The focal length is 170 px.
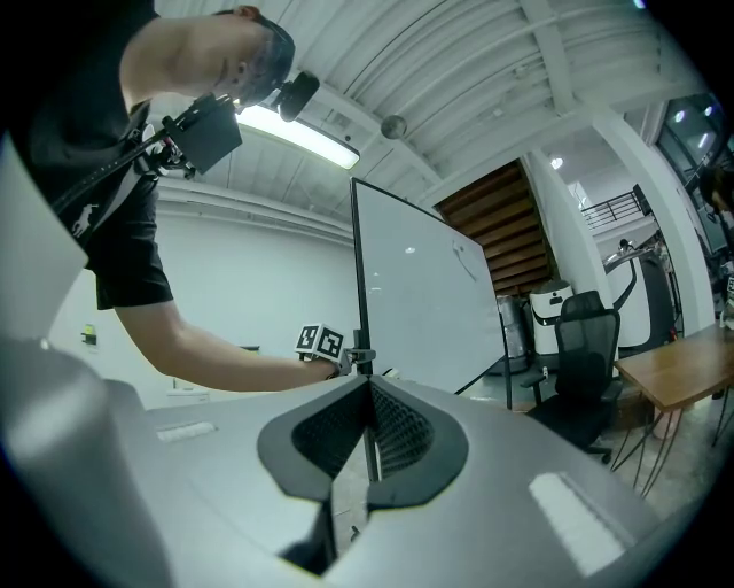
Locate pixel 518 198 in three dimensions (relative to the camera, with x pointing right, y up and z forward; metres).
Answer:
(1.910, 1.199, 1.628)

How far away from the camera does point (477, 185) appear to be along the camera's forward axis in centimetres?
171.8

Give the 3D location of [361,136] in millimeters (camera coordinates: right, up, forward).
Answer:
(-63, 1458, 1294)

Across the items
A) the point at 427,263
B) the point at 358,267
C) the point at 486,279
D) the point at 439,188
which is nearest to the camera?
the point at 358,267

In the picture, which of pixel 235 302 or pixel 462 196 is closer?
pixel 235 302

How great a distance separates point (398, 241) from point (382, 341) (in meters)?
0.369

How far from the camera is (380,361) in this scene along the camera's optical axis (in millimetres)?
452

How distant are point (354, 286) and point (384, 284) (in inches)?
83.00

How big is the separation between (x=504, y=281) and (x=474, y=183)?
1729 millimetres

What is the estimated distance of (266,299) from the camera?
5.947 feet

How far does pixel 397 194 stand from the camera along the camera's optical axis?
210.9 cm

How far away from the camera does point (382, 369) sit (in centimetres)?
44.8

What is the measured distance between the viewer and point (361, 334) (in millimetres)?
452

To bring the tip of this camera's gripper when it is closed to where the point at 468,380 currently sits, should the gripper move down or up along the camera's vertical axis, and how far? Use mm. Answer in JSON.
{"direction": "down", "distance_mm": 339}

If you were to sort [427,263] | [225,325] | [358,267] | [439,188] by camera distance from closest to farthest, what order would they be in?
[358,267] → [427,263] → [225,325] → [439,188]

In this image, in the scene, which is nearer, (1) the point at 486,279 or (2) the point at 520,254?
(1) the point at 486,279

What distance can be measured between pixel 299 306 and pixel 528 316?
3017 mm

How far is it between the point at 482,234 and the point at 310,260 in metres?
2.546

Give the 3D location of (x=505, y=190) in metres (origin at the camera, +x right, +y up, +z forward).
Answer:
(1.688, 1.265, 1.629)

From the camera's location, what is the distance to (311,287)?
86.43 inches

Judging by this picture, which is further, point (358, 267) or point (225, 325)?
point (225, 325)

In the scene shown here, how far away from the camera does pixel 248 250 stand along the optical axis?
70.40 inches

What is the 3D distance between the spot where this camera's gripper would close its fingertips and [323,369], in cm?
24.6

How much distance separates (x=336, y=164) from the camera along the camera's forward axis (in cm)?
127.0

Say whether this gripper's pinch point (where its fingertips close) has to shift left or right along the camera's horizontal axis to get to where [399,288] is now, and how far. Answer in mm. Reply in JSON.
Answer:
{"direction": "right", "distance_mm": 110}

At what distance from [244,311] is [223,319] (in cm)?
24.5

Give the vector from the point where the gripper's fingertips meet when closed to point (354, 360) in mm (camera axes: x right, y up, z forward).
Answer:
(-25, -104, 280)
